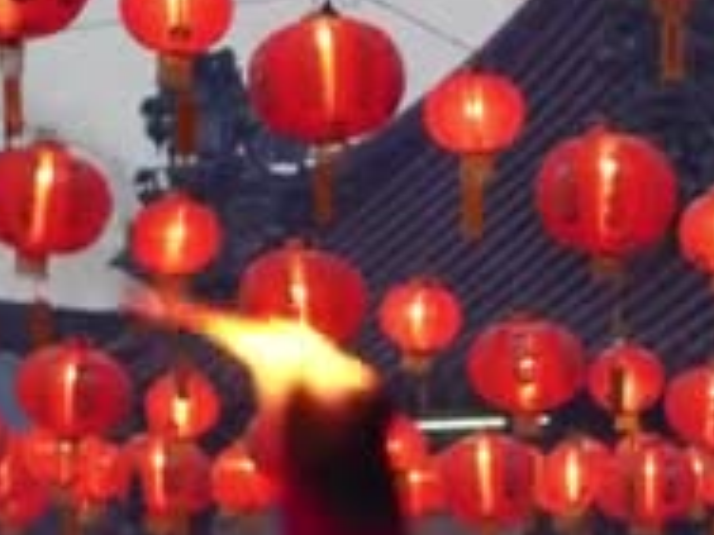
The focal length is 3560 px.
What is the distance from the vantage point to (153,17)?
13.0 metres

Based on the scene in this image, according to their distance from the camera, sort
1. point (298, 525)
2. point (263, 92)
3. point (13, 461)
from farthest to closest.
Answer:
point (13, 461)
point (263, 92)
point (298, 525)

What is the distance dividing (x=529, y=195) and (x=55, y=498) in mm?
5966

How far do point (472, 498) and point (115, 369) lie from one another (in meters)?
2.79

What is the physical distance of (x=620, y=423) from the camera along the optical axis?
19165 mm

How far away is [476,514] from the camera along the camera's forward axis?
19251 millimetres

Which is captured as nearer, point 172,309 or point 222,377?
point 172,309

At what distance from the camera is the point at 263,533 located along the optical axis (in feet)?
79.8

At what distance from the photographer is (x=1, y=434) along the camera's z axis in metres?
18.8

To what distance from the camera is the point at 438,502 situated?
19.9 m

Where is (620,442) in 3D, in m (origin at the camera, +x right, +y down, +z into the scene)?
(1.55, 1.03, 20.92)

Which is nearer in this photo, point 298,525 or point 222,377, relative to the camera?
point 298,525

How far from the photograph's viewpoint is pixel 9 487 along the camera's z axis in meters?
19.4

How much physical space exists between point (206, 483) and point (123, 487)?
0.47m

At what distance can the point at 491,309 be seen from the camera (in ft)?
76.6

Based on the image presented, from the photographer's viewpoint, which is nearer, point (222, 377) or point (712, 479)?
point (712, 479)

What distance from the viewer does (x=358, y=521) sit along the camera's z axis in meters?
1.25

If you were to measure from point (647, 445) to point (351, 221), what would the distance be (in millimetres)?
6574

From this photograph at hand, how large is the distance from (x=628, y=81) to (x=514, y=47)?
1.81 m

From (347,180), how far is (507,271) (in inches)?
107

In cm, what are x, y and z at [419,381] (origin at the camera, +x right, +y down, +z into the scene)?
(39, 72, 2245)

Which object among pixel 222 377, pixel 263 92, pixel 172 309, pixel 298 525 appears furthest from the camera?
pixel 222 377

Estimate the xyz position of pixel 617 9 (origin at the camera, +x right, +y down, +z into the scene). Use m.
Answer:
(1.87, -1.86, 25.59)
